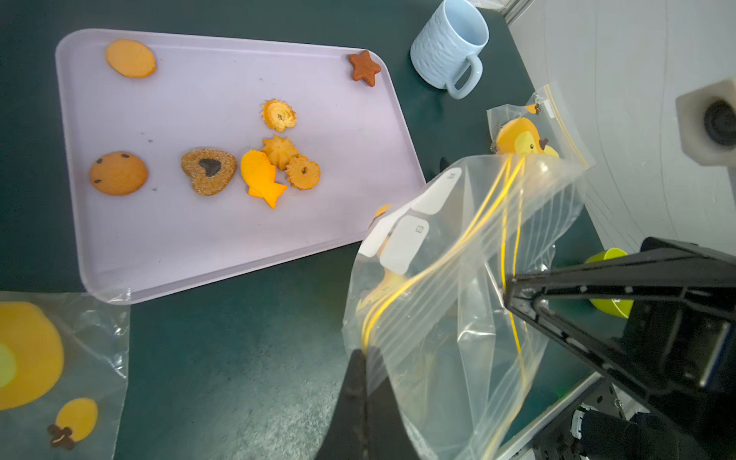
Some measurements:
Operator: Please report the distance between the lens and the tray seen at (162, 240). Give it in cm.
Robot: 24.8 centimeters.
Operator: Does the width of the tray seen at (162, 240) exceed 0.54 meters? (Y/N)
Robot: N.
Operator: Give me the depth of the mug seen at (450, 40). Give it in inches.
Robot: 15.2 inches.
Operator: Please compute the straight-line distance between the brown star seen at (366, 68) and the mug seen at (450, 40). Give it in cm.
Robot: 13.3 centimeters.
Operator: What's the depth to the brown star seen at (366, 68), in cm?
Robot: 38.4 centimeters.
